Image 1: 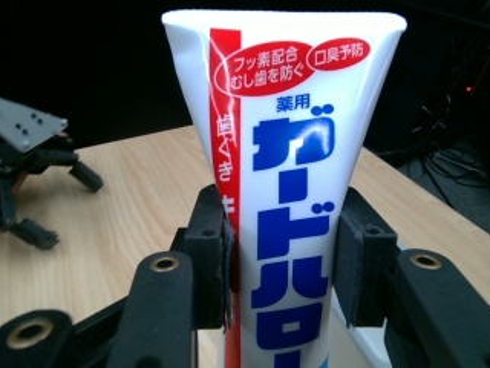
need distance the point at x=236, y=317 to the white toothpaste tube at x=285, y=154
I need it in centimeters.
5 cm
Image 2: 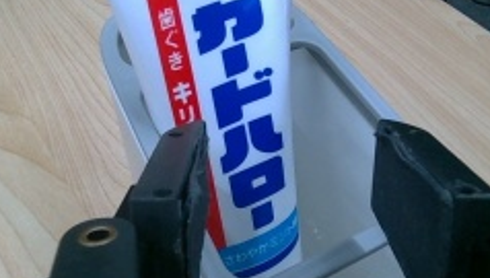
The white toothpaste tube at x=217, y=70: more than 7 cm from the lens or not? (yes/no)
yes
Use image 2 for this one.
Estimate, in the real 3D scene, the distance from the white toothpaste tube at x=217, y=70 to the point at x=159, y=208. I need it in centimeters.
6 cm
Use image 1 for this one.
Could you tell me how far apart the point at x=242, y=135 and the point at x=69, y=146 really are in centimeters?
39 cm
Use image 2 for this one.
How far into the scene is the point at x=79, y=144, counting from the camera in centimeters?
26 cm
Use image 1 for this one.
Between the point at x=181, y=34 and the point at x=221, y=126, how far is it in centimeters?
2 cm
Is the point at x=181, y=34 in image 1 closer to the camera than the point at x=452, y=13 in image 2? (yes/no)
yes
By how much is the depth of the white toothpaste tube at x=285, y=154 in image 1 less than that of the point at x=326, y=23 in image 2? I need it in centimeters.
28 cm
